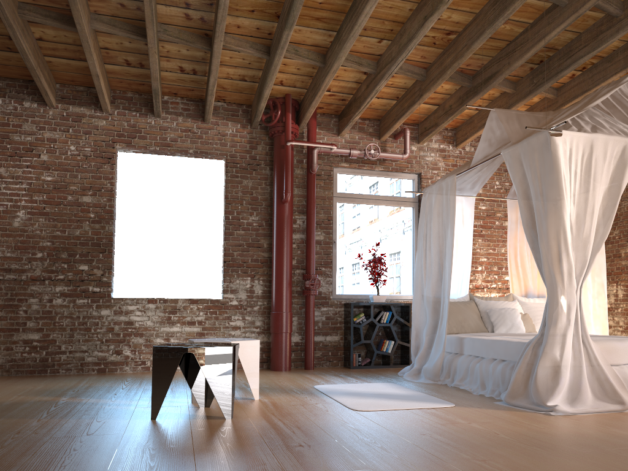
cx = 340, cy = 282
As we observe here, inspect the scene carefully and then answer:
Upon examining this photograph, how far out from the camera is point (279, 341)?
21.7 ft

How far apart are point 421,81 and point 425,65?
220 millimetres

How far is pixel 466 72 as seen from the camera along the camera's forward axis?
616cm

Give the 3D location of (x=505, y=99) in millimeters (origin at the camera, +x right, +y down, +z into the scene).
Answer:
(2002, -2239, 6632)

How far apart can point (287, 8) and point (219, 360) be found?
312 centimetres

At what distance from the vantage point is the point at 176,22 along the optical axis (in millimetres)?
5126

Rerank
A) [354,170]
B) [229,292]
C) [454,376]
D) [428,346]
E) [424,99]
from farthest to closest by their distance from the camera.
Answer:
[354,170], [229,292], [424,99], [428,346], [454,376]

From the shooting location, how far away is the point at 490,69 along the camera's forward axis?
588 centimetres

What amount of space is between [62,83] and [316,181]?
10.5ft

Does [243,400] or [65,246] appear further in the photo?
[65,246]

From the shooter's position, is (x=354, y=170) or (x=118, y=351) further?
(x=354, y=170)

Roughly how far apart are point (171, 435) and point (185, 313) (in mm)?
3637

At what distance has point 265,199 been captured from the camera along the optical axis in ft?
22.8

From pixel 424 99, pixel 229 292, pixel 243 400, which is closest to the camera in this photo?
pixel 243 400

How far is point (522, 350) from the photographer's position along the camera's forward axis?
4.29 meters

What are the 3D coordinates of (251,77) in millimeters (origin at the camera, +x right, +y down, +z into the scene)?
(-1036, -2354, 6219)

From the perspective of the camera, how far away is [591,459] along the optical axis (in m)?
2.64

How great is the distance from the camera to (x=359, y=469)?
246 cm

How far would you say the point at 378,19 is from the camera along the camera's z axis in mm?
5116

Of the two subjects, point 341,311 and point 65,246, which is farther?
point 341,311

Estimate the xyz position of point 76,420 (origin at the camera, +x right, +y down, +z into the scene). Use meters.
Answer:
(-1.74, 0.91, 3.56)

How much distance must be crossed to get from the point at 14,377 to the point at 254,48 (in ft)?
14.2

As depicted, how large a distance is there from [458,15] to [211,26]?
2.35 m
